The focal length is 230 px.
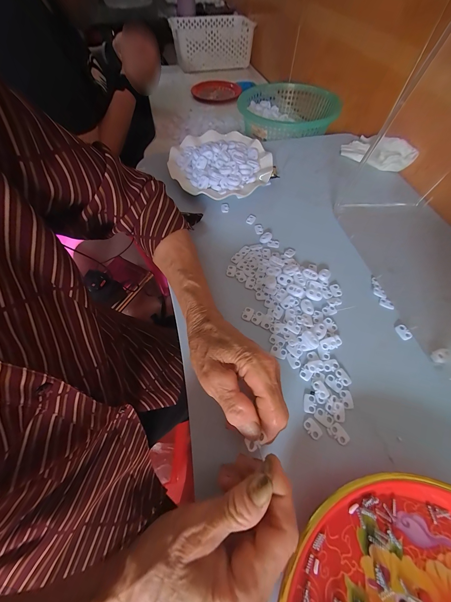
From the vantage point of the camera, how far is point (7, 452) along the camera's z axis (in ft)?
0.668

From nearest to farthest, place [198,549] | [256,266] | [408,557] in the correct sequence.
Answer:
[198,549] < [408,557] < [256,266]

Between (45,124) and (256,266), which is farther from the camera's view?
(256,266)

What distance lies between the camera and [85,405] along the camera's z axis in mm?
265

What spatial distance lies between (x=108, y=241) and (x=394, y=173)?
1.155 meters

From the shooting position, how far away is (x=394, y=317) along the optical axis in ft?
0.954

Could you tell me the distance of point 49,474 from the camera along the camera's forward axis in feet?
0.880

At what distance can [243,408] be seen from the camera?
16.8 centimetres

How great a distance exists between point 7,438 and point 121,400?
0.450ft

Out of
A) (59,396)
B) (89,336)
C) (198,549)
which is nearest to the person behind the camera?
(198,549)

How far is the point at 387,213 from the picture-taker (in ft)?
1.203

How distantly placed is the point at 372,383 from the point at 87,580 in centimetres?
29.3

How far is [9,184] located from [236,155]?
350 mm

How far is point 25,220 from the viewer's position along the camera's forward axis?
19.0 centimetres

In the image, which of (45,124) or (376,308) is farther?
(376,308)

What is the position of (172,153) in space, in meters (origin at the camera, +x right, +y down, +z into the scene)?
(-0.098, -0.270, 0.417)

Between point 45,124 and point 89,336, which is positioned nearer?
point 45,124

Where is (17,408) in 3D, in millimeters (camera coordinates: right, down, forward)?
(-189, 98, 207)

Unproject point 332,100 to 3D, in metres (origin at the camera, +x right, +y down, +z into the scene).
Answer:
(0.262, -0.489, 0.557)

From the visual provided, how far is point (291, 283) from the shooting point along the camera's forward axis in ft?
1.002

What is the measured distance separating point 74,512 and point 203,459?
22.3 centimetres

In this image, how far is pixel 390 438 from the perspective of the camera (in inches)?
8.72

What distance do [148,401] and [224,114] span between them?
0.797 metres
